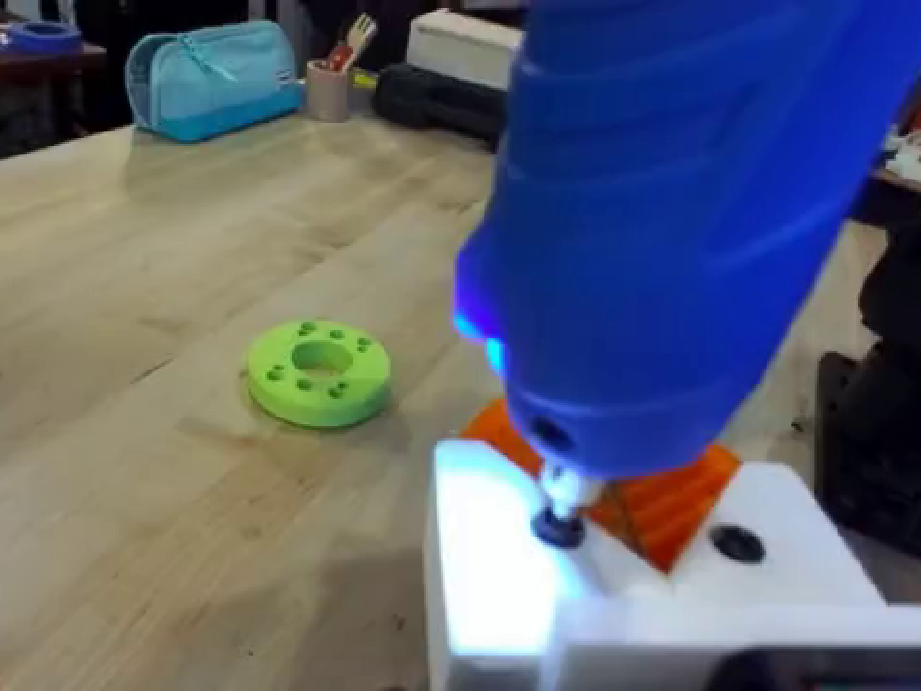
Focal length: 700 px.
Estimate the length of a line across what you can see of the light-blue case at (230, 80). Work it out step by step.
True size ~ 19.9 cm
Edge pixels: (126, 94), (294, 72)
Apparent size = sqrt((294 - 126)**2 + (94 - 72)**2) = 169 px
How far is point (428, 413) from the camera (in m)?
0.436
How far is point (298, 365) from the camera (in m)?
0.442
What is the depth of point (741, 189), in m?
0.099
